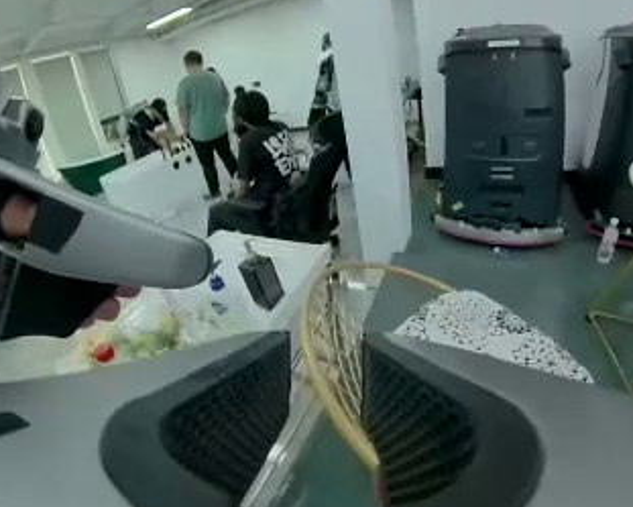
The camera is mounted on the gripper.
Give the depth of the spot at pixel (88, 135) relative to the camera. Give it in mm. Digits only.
4226

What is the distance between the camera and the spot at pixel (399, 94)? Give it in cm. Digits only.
125.4

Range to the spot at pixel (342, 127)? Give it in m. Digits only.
1.363

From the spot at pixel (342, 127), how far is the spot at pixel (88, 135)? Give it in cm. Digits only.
507.7

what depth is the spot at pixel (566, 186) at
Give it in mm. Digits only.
1695

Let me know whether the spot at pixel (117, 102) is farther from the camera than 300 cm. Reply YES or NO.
YES

